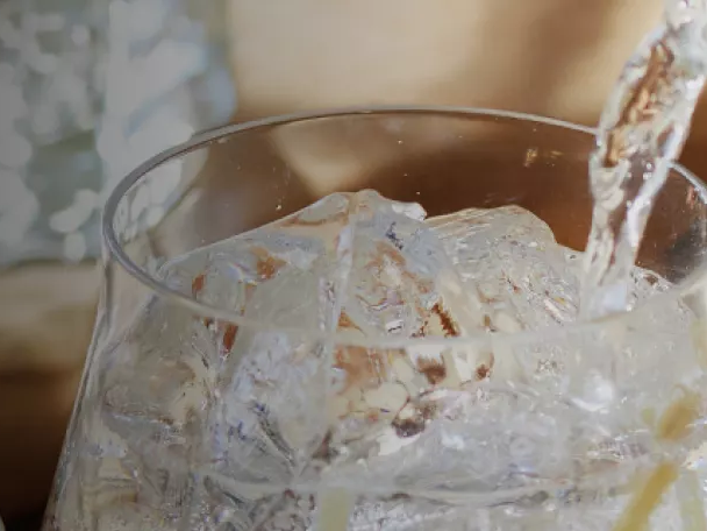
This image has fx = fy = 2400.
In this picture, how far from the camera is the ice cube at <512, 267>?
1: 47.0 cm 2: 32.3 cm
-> 2
